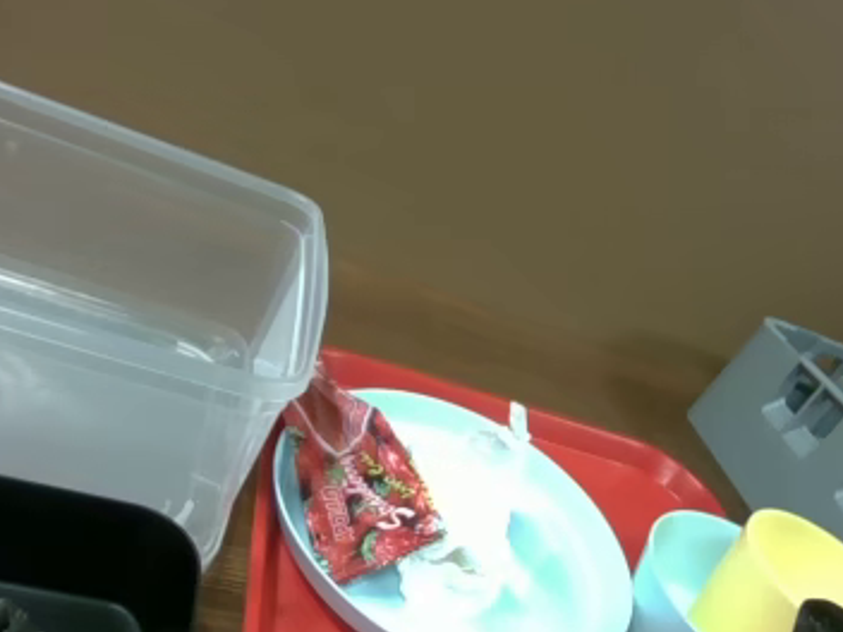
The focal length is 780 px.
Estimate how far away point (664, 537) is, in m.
0.388
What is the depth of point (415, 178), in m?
0.599
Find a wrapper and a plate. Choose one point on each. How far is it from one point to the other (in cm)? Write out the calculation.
Wrapper: pixel (365, 496), depth ≈ 34.7 cm
Plate: pixel (559, 592), depth ≈ 38.0 cm
Gap in the image plane ≈ 10.6 cm
Depth gap = 38.0 − 34.7 = 3.3 cm
Distance = √(gap in the image plane² + depth gap²) = √(10.6² + 3.3²) = 11.1 cm
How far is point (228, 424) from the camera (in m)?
0.271
